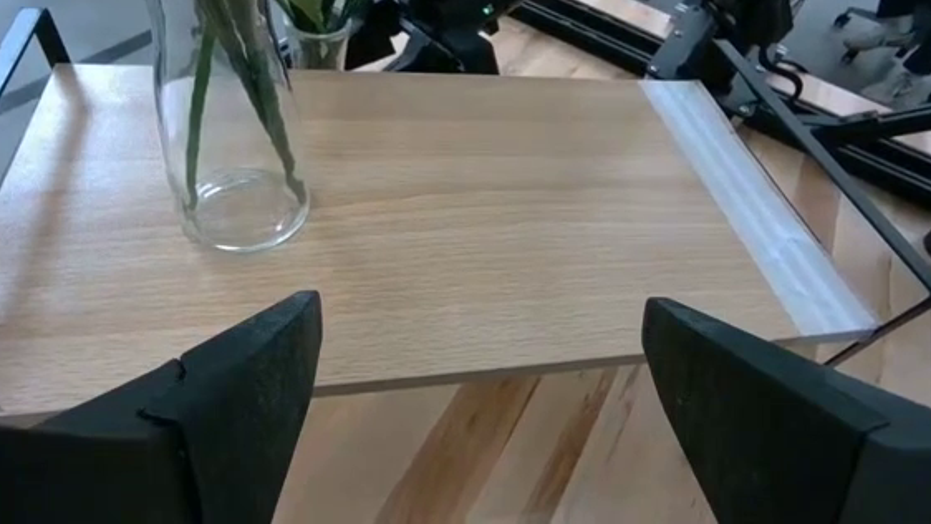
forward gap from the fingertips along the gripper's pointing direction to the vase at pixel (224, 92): 0.101 m
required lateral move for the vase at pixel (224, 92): Left
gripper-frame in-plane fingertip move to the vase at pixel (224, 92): Left by 0.089 m, up by 0.036 m
